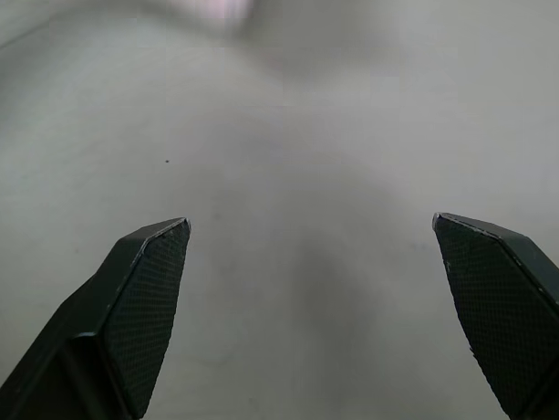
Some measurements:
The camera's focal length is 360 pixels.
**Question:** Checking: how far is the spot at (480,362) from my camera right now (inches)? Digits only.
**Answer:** 3.1

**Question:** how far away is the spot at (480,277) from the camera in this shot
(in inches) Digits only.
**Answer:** 3.1

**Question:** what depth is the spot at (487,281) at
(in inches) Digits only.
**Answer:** 3.0

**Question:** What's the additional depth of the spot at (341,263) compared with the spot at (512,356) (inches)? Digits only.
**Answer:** 3.4

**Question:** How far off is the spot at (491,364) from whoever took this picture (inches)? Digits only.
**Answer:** 2.9

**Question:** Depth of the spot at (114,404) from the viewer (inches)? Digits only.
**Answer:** 2.5

